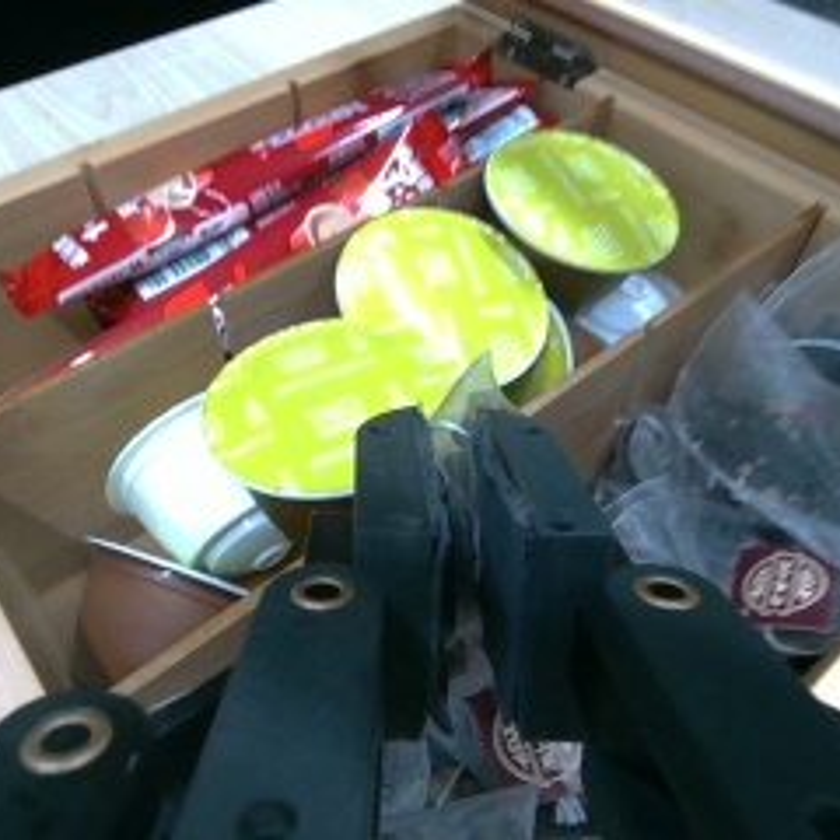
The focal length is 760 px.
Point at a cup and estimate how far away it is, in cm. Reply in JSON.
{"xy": [173, 488], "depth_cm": 16.9}
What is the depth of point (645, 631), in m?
0.063
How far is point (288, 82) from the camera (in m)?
0.237
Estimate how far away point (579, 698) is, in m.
0.074
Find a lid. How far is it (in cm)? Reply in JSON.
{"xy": [579, 201], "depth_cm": 19.5}
